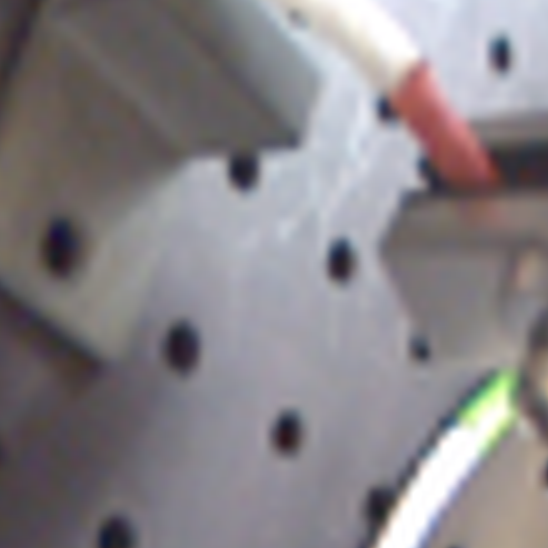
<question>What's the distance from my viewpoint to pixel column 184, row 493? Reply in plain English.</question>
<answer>The camera is 6.2 inches from pixel column 184, row 493.</answer>
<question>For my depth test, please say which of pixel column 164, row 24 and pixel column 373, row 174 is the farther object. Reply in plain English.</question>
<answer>It's pixel column 373, row 174.</answer>
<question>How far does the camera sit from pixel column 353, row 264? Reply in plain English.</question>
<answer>The camera is 7.1 inches from pixel column 353, row 264.</answer>
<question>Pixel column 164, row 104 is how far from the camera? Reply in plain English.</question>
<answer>The camera is 5.6 inches from pixel column 164, row 104.</answer>
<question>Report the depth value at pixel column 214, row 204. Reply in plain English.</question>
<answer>It's 6.3 inches away.</answer>
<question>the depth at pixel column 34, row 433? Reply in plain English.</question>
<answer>5.6 inches or so.</answer>
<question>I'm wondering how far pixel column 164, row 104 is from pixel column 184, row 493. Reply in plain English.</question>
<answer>I get 1.8 inches.</answer>
